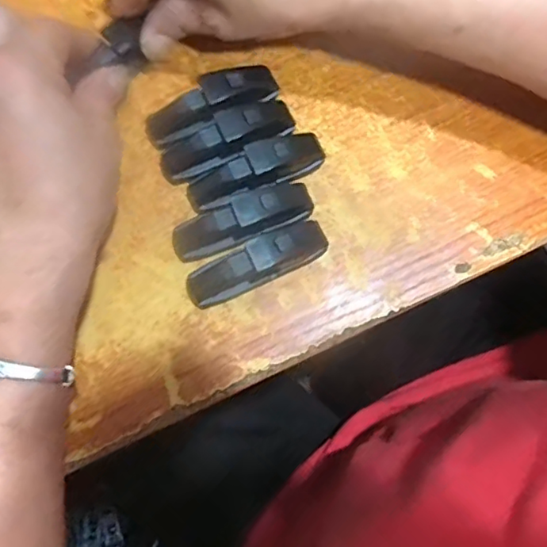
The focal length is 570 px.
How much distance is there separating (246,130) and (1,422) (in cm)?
17.7

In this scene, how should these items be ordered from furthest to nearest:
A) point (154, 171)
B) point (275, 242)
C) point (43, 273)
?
1. point (154, 171)
2. point (275, 242)
3. point (43, 273)

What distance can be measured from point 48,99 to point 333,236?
154 mm

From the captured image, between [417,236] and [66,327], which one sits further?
[417,236]

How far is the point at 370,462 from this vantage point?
1.149 feet

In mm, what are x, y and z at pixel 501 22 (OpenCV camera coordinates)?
(100, -110, 249)

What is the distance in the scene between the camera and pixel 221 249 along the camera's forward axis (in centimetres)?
30.4

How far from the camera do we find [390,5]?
25.1 cm

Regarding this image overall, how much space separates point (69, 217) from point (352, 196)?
0.488 ft

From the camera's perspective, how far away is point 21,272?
0.236m

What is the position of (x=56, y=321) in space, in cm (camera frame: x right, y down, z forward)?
(-9.2, 2.0, 24.2)

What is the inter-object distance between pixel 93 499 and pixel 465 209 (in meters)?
0.558

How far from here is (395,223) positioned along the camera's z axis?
310mm

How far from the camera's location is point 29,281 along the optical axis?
23.7 centimetres

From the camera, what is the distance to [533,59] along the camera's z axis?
0.844ft

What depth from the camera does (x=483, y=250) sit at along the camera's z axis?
30.9cm

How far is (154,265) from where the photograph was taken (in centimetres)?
30.5

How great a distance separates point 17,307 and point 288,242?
0.129 meters

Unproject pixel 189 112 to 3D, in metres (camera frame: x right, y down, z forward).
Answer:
(-0.045, -0.085, 0.302)

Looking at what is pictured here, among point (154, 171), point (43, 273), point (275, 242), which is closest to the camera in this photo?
point (43, 273)

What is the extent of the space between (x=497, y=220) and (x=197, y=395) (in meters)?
0.187

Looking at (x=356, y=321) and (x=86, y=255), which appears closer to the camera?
(x=86, y=255)

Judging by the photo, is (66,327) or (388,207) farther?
(388,207)
